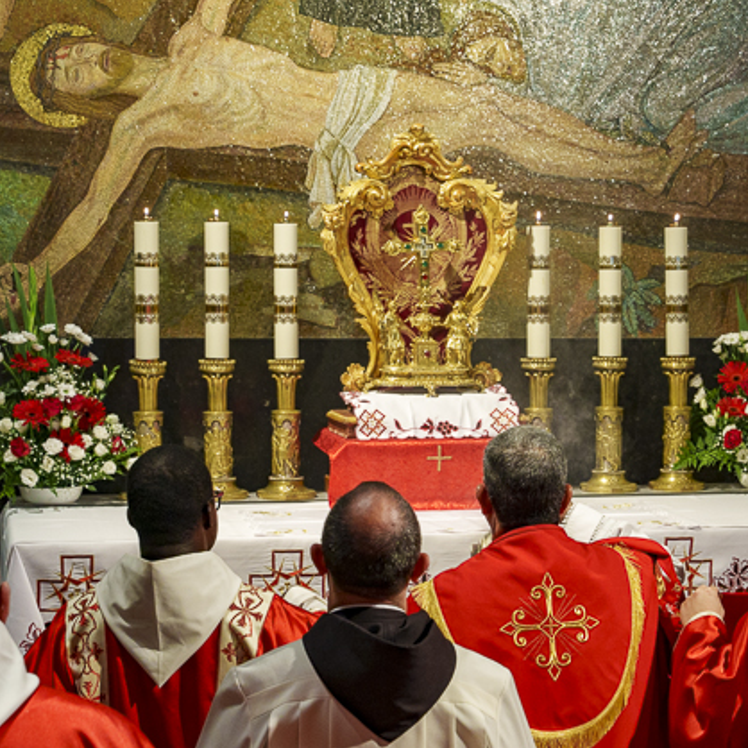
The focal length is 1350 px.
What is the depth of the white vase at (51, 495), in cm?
650.8
